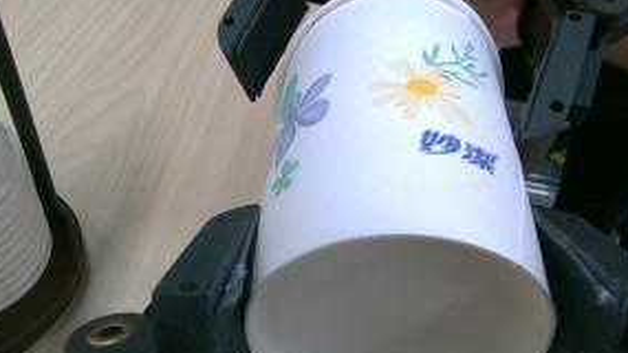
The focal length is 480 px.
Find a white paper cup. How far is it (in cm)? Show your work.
Pixel: (399, 321)
Endpoints: (260, 230), (521, 173)
Apparent size = √((521 − 260)² + (230 − 173)²) = 267 px
Actual size ≈ 4.4 cm
Distance = focal length × actual size ÷ apparent size = 480 × 4.4 ÷ 267 = 7.9 cm
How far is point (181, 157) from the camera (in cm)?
28.3
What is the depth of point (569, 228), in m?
0.08
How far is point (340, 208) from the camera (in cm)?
6.8
